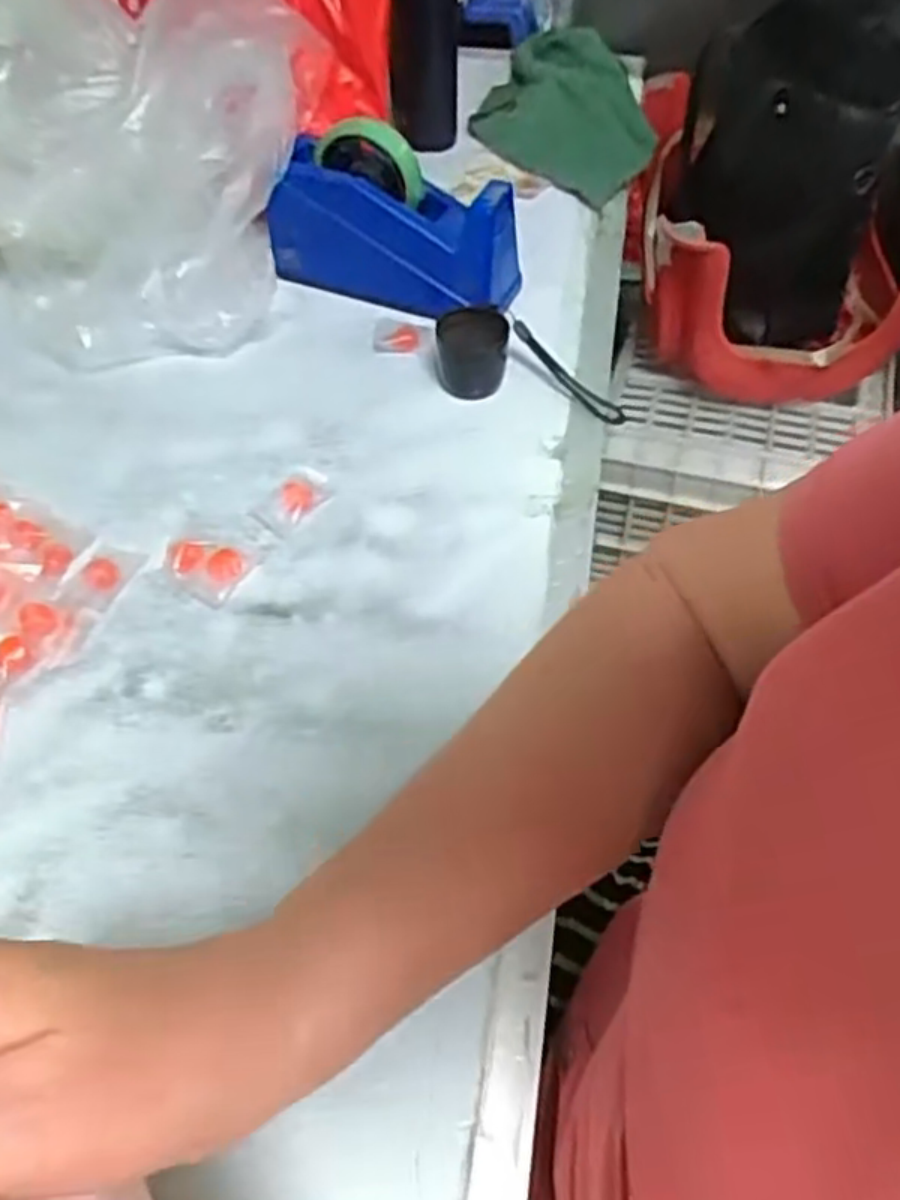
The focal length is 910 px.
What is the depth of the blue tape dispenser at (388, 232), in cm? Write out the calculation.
Edges: (267, 205), (519, 263)
Actual size ≈ 20.6 cm
Apparent size = sqrt((519 - 267)^2 + (263 - 205)^2) = 259 px
Distance from the camera = focal length * actual size / apparent size = 910 * 20.6 / 259 = 72.4 cm
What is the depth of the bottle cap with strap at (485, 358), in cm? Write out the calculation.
Edges: (438, 381), (623, 411)
Actual size ≈ 13.9 cm
Apparent size = sqrt((623 - 438)^2 + (411 - 381)^2) = 187 px
Distance from the camera = focal length * actual size / apparent size = 910 * 13.9 / 187 = 67.6 cm
